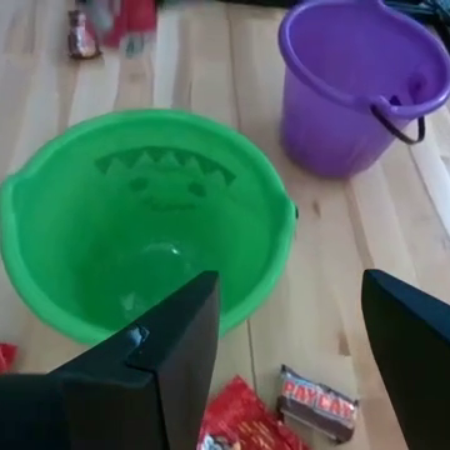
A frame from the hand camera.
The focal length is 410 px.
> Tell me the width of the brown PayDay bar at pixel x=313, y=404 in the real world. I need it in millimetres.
31 mm
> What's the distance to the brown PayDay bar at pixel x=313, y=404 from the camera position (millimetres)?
307 mm
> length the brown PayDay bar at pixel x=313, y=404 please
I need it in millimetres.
59 mm
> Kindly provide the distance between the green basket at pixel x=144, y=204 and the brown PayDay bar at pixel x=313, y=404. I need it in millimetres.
209 mm
